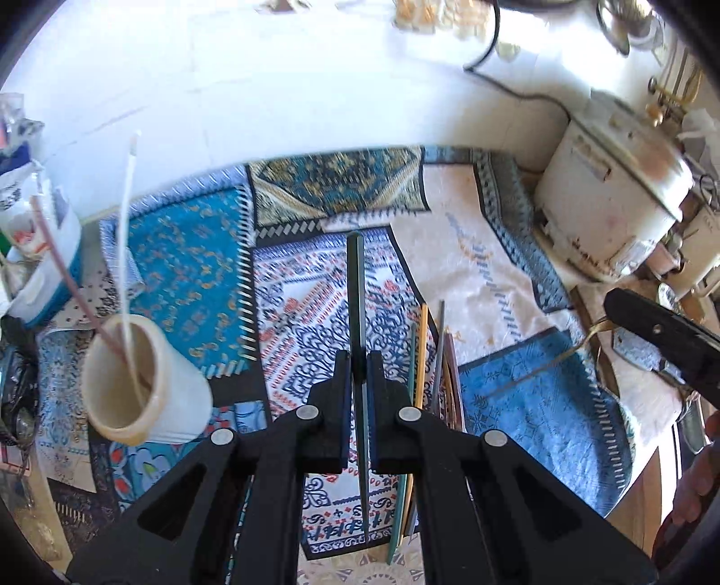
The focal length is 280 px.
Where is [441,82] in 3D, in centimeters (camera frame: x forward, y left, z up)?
(26.7, -10.2, 26.3)

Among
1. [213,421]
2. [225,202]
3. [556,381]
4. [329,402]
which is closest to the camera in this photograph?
[329,402]

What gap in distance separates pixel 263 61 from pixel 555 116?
0.457 metres

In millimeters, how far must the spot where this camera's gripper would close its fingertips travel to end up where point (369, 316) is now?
143

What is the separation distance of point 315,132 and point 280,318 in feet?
0.749

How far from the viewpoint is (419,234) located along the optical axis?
1.118 feet

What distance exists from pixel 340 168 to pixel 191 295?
24.0 centimetres

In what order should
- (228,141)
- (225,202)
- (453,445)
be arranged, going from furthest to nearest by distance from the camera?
(225,202) → (228,141) → (453,445)

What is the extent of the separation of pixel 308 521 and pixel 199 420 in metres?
0.123

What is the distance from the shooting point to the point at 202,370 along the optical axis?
221 millimetres

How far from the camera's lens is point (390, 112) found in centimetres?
29.8

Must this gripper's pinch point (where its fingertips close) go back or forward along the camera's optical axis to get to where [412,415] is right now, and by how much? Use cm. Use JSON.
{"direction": "back", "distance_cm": 5.4}

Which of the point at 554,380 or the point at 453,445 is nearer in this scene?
the point at 453,445

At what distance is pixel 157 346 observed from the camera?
0.140 m

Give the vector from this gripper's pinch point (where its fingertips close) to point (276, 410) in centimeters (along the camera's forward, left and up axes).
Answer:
(8.3, 7.2, -6.8)

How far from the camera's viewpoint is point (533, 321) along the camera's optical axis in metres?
0.284

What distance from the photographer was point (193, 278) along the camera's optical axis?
0.892 ft

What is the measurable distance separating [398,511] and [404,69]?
451 millimetres

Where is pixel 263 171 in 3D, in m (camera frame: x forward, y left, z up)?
(0.310, 0.122, 0.148)

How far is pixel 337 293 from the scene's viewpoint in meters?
0.281

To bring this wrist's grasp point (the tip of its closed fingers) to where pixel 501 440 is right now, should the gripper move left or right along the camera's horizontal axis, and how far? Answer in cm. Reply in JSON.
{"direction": "right", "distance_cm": 3.9}

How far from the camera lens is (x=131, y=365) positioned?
0.146m

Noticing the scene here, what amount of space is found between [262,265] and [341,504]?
251 millimetres

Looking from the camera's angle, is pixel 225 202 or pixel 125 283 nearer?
pixel 125 283

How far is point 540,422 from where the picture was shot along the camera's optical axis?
0.223 metres

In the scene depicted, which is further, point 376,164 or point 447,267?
point 376,164

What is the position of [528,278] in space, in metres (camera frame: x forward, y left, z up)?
(0.315, -0.220, 0.015)
